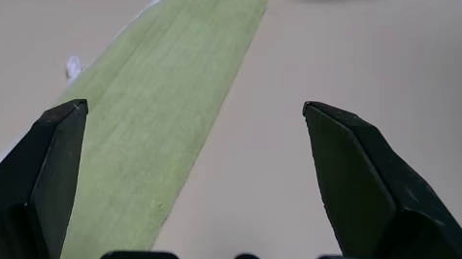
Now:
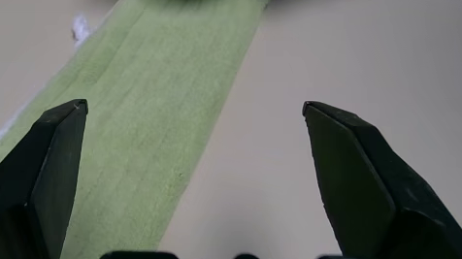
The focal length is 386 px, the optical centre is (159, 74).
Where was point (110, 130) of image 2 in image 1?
[96, 163]
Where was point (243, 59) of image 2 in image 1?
[224, 98]
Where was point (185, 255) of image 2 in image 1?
out of view
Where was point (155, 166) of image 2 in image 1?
[137, 197]
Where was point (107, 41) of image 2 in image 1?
[98, 79]
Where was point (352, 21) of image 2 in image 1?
[327, 63]
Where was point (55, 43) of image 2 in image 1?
[50, 80]
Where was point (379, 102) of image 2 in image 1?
hidden
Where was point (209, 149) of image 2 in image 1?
[188, 182]
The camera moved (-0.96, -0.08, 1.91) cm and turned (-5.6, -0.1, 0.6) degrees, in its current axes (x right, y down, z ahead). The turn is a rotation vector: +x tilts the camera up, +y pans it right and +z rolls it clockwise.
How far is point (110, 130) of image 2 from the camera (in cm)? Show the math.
In image 1: (96, 163)
Lens distortion: small
Corrected for the turn = (96, 163) rotated by (5.6, 0.1, -0.6) degrees = (99, 125)
Disparity in x = 99 - 110 = -11 px
Pixels from centre = 99 - 159 = -60 px
Depth = (focal length * move right - pixels from centre * move ahead) / disparity = (386 * (-0.96) - (-60) * 1.91) / (-11) = (-370.56 - (-114.6)) / (-11) = -255.96 / (-11) = 23.3 cm
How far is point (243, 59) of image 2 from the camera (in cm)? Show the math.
In image 1: (224, 98)
Lens distortion: small
Corrected for the turn = (224, 98) rotated by (5.6, 0.1, -0.6) degrees = (225, 60)
Disparity in x = 225 - 243 = -18 px
Pixels from centre = 225 - 159 = 66 px
Depth = (focal length * move right - pixels from centre * move ahead) / disparity = (386 * (-0.96) - 66 * 1.91) / (-18) = (-370.56 - 126.06) / (-18) = -496.62 / (-18) = 27.6 cm
